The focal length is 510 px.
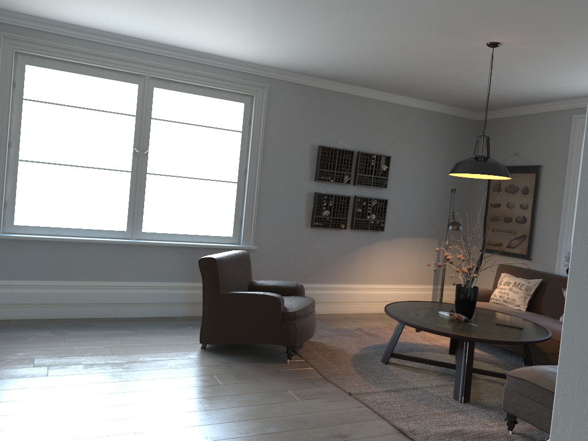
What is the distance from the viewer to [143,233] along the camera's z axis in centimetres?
520

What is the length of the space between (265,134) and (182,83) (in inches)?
40.7

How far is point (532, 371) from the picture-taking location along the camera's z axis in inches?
122

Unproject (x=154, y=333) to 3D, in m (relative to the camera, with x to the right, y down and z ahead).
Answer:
(-1.27, 1.06, 4.63)

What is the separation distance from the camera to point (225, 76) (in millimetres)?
5366

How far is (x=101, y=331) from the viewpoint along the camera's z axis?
4.55m

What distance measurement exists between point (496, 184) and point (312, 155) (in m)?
2.52

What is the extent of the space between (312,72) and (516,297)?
10.5 ft

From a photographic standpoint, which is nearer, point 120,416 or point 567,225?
point 120,416

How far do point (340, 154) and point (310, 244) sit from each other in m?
1.12

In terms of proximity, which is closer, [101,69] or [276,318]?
[276,318]

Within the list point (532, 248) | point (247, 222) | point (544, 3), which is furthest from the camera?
point (532, 248)

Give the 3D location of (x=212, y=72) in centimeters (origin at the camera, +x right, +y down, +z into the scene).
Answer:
(-86, -152, 534)

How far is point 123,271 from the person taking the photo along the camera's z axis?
16.7 feet

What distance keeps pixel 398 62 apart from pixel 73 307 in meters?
3.91

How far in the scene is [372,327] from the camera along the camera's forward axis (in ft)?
18.6

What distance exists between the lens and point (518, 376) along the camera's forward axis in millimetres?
3094

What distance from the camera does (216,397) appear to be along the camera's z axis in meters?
3.34

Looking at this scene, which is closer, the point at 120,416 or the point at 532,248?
the point at 120,416

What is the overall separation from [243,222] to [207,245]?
49 cm

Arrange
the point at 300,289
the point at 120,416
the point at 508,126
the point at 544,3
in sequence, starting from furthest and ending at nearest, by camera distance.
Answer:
the point at 508,126 → the point at 300,289 → the point at 544,3 → the point at 120,416

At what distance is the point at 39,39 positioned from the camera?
459cm

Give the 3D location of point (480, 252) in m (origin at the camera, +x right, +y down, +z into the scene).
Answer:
(2.50, 0.47, 6.81)
